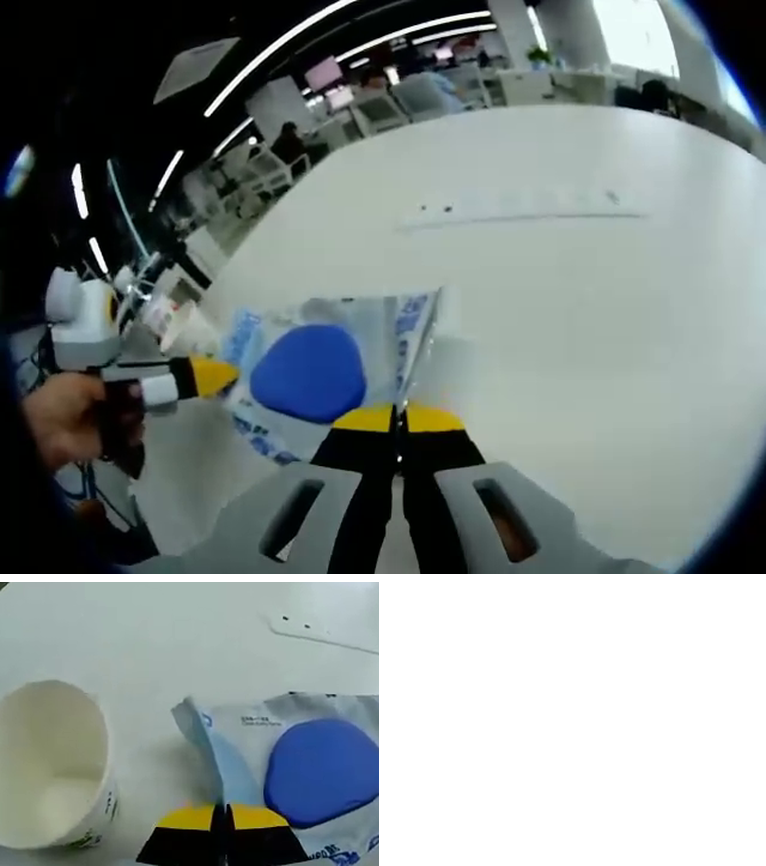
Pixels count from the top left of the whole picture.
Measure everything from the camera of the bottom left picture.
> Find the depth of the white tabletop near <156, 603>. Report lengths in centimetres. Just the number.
27.6
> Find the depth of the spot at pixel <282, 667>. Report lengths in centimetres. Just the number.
23.4
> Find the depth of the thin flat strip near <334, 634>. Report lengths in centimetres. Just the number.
29.2
